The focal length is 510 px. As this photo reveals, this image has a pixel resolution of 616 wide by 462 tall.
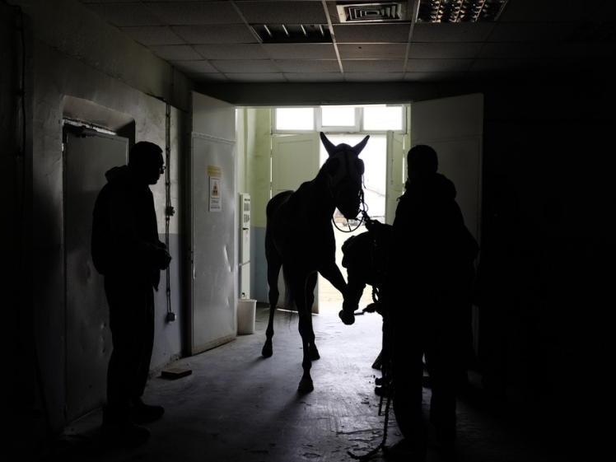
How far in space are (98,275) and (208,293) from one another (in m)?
1.86

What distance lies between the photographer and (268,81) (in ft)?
19.1

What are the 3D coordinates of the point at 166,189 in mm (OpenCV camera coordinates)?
(-1342, -391, 4833)

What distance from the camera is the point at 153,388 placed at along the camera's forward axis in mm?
4122

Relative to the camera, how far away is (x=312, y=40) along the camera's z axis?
4.43 m

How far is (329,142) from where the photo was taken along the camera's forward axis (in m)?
4.25

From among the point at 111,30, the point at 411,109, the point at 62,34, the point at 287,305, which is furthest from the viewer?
the point at 411,109

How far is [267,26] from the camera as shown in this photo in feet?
13.7

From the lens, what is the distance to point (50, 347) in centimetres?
302

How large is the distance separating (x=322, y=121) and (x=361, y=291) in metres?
5.58

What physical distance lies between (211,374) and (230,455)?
1.70 metres

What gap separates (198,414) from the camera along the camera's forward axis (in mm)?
3529

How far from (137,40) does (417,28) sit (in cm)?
237

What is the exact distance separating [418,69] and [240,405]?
3.70 metres

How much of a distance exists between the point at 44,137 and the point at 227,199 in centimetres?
287

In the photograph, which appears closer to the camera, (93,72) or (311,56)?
(93,72)

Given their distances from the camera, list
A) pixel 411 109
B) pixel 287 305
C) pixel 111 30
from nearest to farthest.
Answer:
1. pixel 111 30
2. pixel 287 305
3. pixel 411 109

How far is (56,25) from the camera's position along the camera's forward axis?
316cm

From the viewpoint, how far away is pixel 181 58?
16.1 feet

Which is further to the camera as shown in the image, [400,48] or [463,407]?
[400,48]

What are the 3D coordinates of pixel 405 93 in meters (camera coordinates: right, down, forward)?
(1.11, -1.56, 5.77)

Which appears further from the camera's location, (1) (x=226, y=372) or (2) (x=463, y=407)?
(1) (x=226, y=372)

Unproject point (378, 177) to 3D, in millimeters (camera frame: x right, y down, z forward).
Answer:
(1269, -965, 9175)
